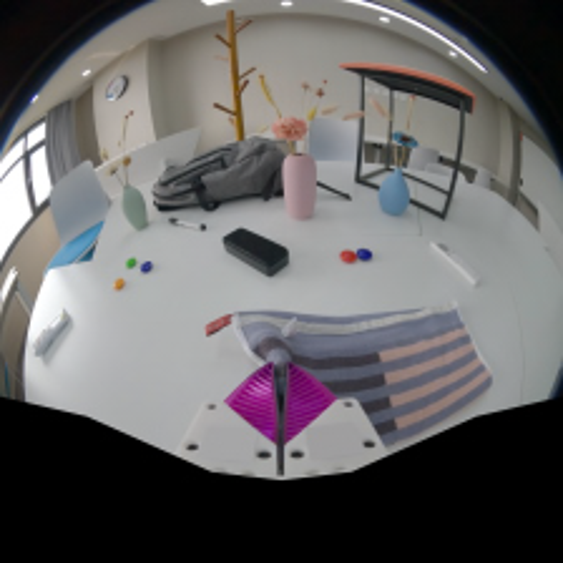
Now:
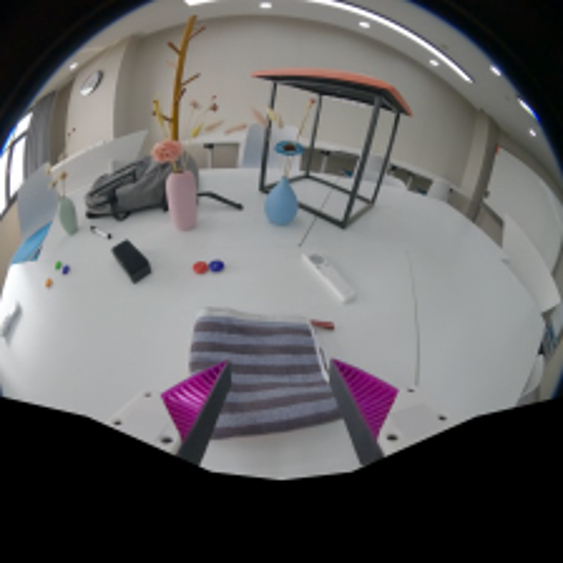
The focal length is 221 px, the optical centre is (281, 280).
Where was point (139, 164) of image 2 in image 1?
[227, 150]
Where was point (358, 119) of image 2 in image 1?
[401, 111]
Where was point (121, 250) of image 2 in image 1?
[240, 238]
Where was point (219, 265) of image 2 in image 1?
[366, 253]
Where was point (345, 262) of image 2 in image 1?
[459, 250]
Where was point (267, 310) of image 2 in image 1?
[426, 296]
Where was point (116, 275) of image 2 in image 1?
[237, 268]
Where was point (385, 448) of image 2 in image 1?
on the gripper
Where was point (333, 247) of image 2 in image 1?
[445, 236]
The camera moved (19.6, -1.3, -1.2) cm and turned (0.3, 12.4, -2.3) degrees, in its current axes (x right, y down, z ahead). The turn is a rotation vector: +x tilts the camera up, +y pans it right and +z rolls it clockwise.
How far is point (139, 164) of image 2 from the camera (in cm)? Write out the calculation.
Match in image 1: (227, 150)
Lens distortion: too large to triangulate
Depth by eye ≈ 52.3 cm
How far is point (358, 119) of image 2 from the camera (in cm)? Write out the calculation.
Match in image 1: (401, 111)
Lens distortion: too large to triangulate
Depth by eye ≈ 198.7 cm
